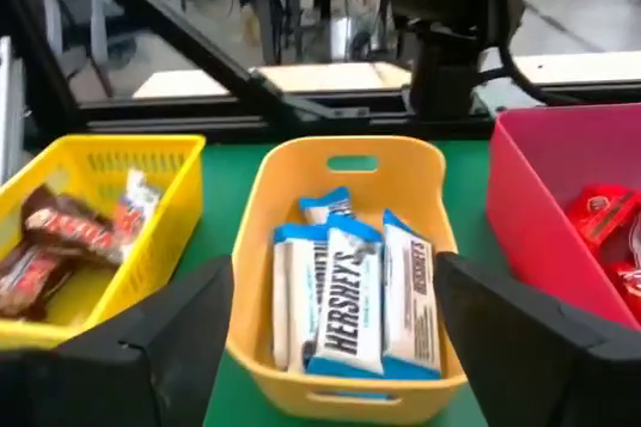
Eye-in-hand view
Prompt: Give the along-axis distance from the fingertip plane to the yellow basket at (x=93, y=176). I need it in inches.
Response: 7 inches

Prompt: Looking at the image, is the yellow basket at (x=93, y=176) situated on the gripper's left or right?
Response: left

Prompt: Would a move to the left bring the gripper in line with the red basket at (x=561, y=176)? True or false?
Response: false

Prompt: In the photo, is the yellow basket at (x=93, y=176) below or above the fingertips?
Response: above

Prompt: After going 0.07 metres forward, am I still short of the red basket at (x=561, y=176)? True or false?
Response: true

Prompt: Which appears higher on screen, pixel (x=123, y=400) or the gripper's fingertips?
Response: the gripper's fingertips

